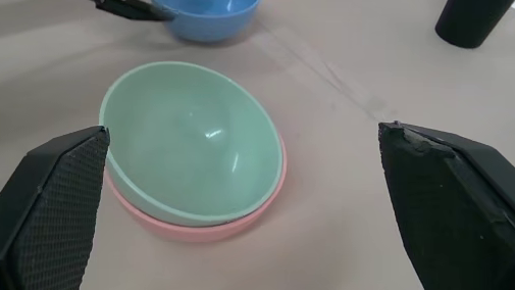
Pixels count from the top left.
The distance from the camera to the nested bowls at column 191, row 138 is 34.5 cm.
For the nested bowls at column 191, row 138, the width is 13.7 cm.
